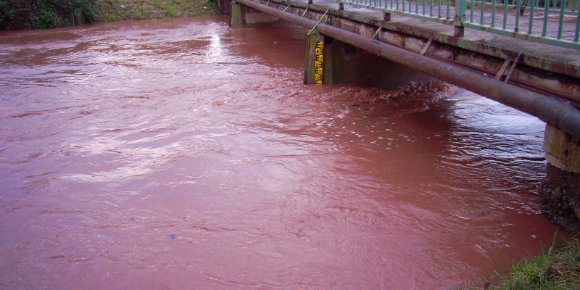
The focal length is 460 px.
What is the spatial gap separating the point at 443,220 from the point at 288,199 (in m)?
1.45

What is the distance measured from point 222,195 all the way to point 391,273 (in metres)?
1.95

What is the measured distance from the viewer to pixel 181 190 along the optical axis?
4.77m

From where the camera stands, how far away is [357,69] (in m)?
8.88

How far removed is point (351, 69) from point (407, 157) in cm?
388

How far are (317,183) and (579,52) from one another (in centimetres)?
269

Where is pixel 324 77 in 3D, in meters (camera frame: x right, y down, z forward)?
(0.67, -1.30, 8.84)

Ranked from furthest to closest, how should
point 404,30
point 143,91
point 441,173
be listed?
point 143,91 → point 404,30 → point 441,173

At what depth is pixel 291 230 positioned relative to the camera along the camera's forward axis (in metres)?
3.98

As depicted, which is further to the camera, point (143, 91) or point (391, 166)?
point (143, 91)

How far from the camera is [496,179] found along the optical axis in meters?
4.67

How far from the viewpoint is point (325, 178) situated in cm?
491

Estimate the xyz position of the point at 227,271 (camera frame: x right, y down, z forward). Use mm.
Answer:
(-479, 966, 3484)

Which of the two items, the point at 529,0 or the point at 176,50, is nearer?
the point at 529,0

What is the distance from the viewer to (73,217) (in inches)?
171

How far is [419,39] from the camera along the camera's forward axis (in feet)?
19.7

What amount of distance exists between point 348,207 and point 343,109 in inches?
129

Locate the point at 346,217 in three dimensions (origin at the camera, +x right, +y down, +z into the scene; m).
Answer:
(0.52, 0.66, 4.16)

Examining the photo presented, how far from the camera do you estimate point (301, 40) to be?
1462 centimetres

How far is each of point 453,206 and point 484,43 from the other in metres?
1.71

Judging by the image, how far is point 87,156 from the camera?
19.0 ft

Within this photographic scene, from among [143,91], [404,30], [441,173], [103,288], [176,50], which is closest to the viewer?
[103,288]

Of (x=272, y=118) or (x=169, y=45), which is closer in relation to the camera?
(x=272, y=118)
